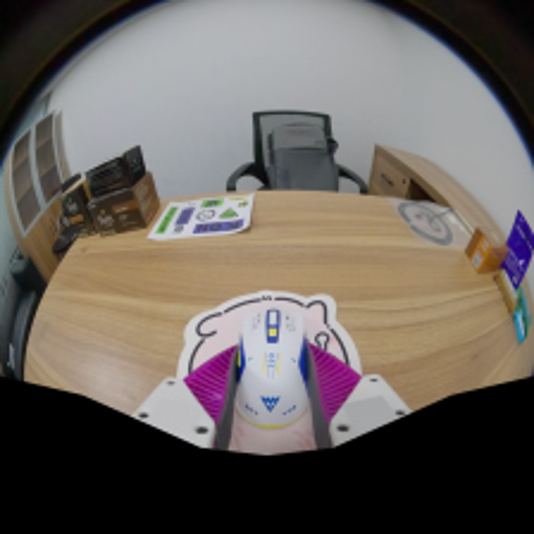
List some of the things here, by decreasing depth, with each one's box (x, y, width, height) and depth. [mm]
1. black office chair: [226, 110, 141, 83], 902 mm
2. gray backpack: [267, 124, 72, 67], 867 mm
3. wooden cabinet: [370, 145, 135, 96], 808 mm
4. white sticker sheet: [148, 193, 107, 48], 386 mm
5. purple card: [193, 219, 50, 15], 361 mm
6. brown cardboard box: [88, 172, 72, 64], 347 mm
7. pink cartoon mouse pad: [176, 291, 186, 164], 222 mm

